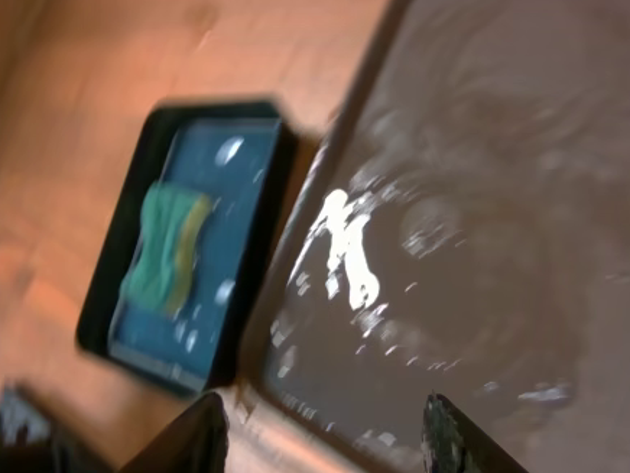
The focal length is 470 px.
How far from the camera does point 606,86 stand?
0.31m

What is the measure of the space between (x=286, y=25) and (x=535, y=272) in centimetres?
35.7

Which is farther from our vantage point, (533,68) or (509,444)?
(533,68)

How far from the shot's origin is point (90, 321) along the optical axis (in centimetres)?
47.0

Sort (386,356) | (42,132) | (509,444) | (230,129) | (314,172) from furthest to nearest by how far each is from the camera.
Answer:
(42,132), (230,129), (314,172), (386,356), (509,444)

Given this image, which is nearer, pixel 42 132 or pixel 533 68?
pixel 533 68

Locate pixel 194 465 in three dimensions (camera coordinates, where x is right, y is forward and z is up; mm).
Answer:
(-19, 73, -36)

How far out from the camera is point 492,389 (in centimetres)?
29.5

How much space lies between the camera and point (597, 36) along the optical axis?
326mm

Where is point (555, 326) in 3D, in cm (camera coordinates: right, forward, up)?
(15.0, 28.8, -5.6)

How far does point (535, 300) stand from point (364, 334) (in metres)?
0.12

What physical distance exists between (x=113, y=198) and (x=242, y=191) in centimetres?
20.0

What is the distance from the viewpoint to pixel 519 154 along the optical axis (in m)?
0.33

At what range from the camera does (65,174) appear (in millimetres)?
628

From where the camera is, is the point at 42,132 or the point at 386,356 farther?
the point at 42,132

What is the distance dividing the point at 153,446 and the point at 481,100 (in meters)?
0.35

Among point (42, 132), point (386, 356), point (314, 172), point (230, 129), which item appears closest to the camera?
point (386, 356)

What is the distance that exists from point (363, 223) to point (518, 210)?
11.7 cm

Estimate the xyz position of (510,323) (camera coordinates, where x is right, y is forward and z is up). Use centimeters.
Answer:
(12.7, 30.1, -5.6)

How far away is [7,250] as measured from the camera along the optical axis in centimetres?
64.9

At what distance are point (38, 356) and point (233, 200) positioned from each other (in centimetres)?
31.5

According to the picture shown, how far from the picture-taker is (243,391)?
388 millimetres

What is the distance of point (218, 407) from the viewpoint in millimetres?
91
